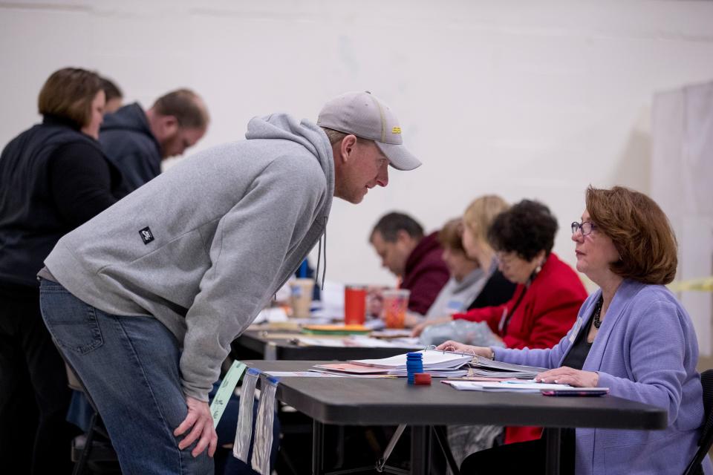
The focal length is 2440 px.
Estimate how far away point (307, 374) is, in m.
7.054
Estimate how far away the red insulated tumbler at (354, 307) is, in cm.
885.0
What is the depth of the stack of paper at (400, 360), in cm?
716.6
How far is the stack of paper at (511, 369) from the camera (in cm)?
720.1
